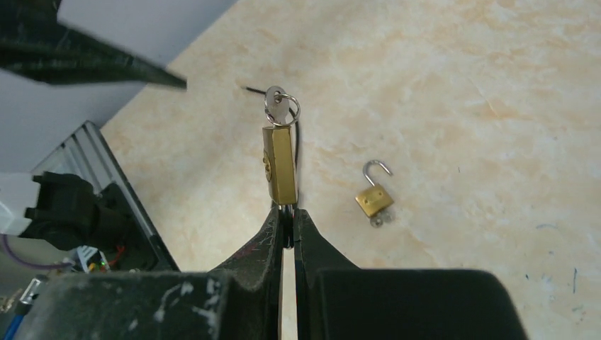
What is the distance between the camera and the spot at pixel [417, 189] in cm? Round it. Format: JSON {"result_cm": 38}
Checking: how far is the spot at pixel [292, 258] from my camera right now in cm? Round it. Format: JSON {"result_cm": 11}
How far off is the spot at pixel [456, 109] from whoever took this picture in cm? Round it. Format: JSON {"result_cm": 41}
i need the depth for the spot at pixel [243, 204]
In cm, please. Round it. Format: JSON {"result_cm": 45}
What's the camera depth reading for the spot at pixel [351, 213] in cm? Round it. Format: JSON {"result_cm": 40}
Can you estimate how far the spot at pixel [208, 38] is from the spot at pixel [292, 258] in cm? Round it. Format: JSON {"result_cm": 65}
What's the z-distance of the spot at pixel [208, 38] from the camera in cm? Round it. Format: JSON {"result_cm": 65}
